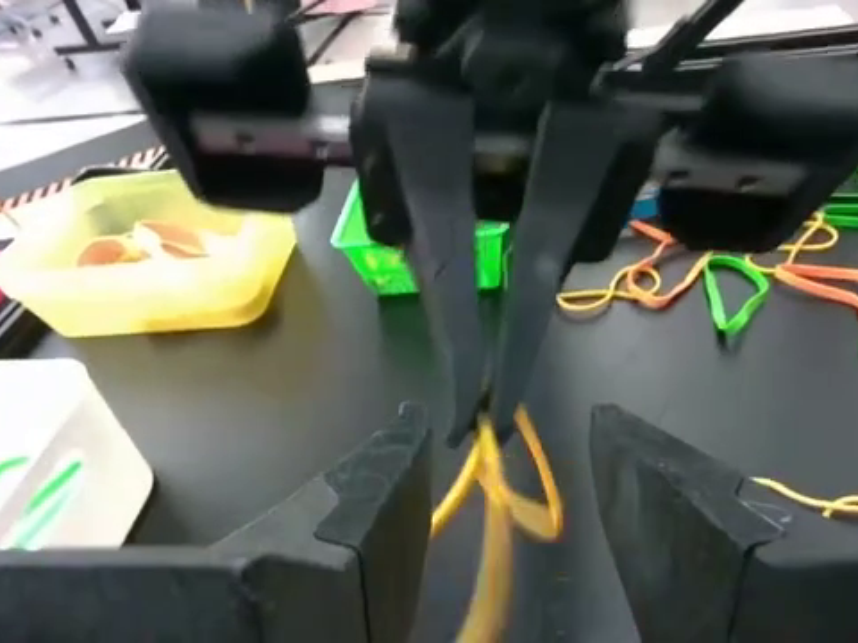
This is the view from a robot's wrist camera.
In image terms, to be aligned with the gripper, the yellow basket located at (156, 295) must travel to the right.
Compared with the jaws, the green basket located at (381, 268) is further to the left in the image.
